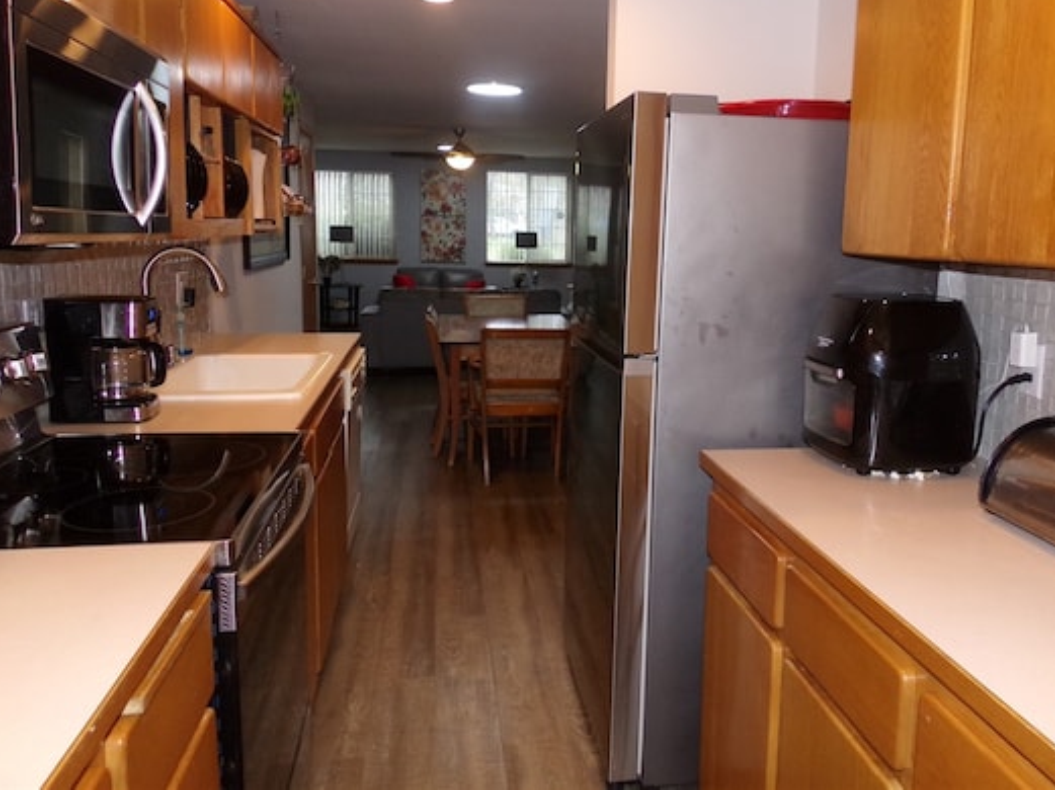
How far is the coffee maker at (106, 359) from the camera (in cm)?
205.5
